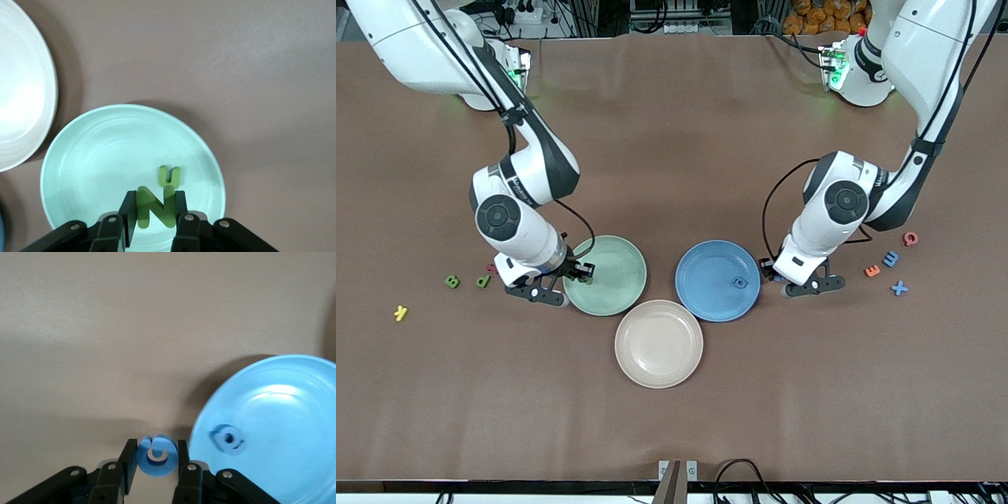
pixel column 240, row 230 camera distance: 10 centimetres
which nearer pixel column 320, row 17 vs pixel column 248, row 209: Pixel column 320, row 17
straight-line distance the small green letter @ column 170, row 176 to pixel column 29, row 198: 19 centimetres
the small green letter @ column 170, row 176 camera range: 23 centimetres
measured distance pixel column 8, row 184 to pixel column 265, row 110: 33 centimetres
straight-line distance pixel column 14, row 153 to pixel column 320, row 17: 35 centimetres
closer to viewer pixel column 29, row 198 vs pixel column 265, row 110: Pixel column 265, row 110
